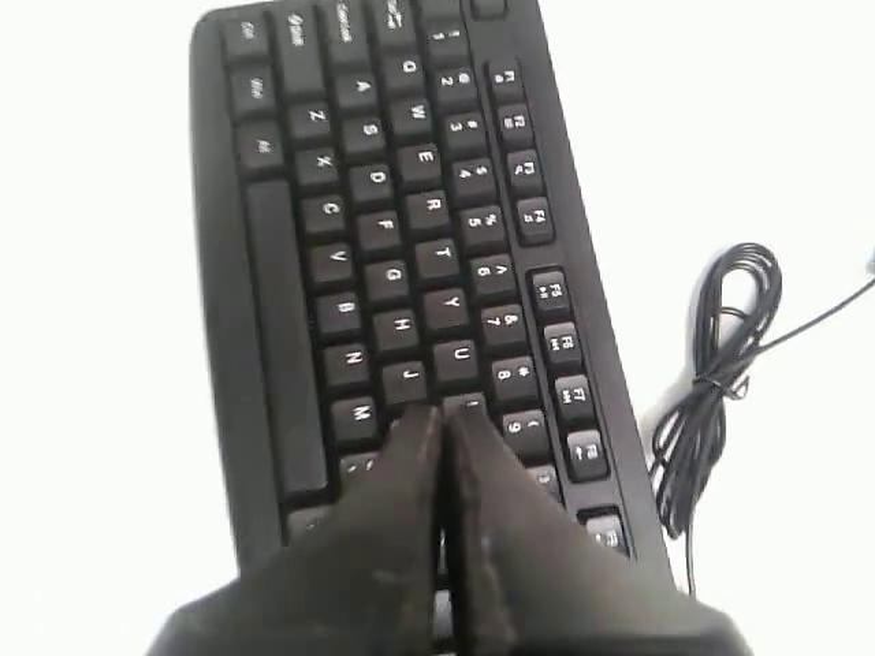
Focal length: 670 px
Robot, is the keyboard @ (399, 258) under 28 cm from your finger tips?
Answer: yes
